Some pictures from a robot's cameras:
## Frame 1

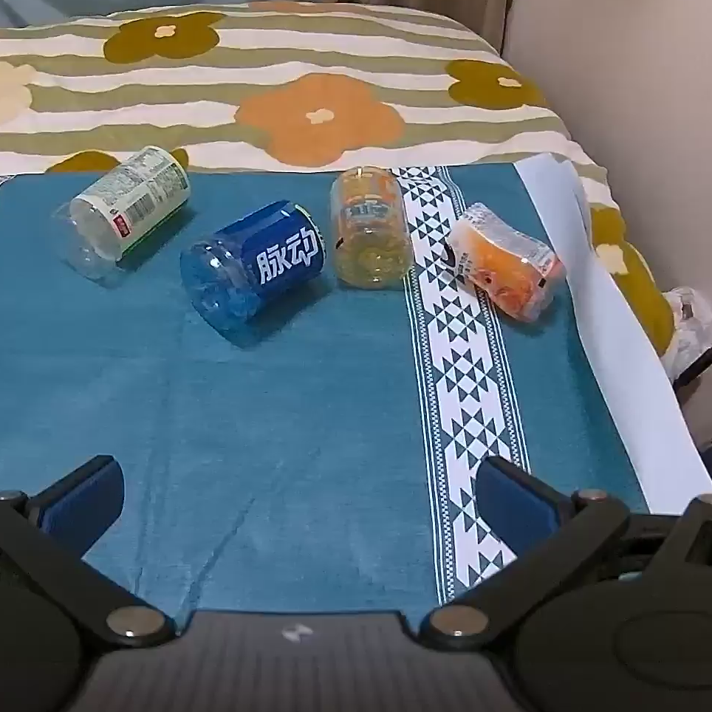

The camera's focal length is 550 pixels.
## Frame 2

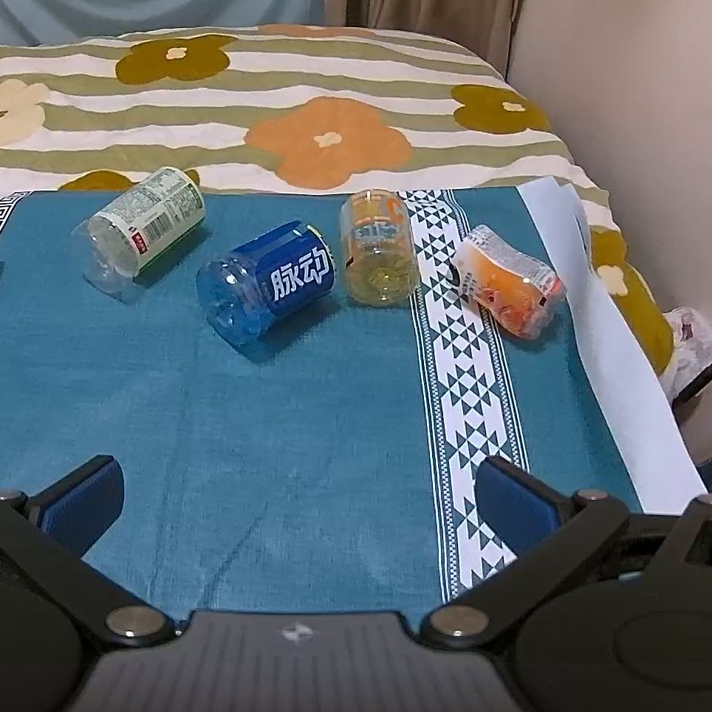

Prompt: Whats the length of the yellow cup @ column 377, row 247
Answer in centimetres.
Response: 9.4 centimetres

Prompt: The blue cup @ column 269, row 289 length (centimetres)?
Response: 10.3 centimetres

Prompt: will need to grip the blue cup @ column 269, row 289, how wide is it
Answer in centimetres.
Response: 6.0 centimetres

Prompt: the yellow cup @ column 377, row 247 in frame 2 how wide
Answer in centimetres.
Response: 5.1 centimetres

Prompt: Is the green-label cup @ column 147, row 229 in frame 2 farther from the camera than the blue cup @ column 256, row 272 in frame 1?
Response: yes

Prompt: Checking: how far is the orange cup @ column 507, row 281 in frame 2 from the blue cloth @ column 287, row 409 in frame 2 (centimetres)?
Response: 18.5 centimetres

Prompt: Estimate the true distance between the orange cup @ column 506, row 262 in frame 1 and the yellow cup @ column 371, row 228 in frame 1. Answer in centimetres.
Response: 9.9 centimetres

